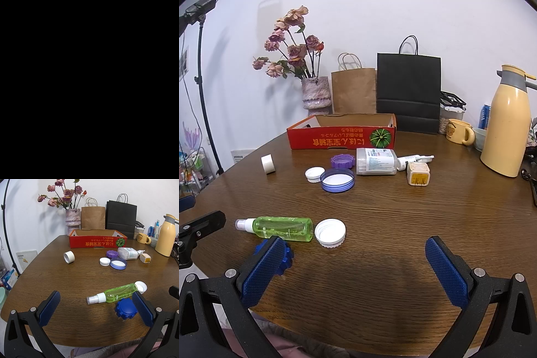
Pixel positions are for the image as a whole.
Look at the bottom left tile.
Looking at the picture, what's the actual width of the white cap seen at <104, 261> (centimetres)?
Somewhere near 3.9 centimetres.

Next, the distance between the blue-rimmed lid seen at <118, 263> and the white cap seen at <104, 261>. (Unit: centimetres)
Best guess: 5.4 centimetres.

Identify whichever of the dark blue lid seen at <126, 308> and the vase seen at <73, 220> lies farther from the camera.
I think the vase.

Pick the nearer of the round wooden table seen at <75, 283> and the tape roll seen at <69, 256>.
The round wooden table, by the look of it.

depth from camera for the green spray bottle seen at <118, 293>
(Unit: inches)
Close to 7.4 inches.

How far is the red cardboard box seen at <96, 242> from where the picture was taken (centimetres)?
Roughly 44.3 centimetres from the viewpoint.

